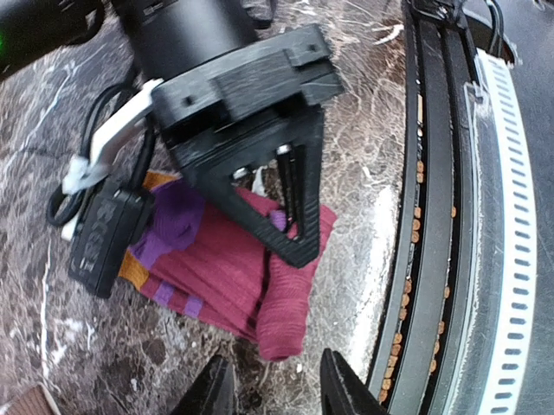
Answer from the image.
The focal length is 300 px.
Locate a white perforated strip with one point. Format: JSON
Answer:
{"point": [511, 216]}
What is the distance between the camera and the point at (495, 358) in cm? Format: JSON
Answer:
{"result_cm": 14.2}
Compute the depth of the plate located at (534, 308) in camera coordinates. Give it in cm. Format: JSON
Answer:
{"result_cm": null}
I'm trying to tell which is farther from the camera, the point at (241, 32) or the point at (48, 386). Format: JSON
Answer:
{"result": "point at (48, 386)"}
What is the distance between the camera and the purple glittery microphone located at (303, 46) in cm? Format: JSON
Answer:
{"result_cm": null}
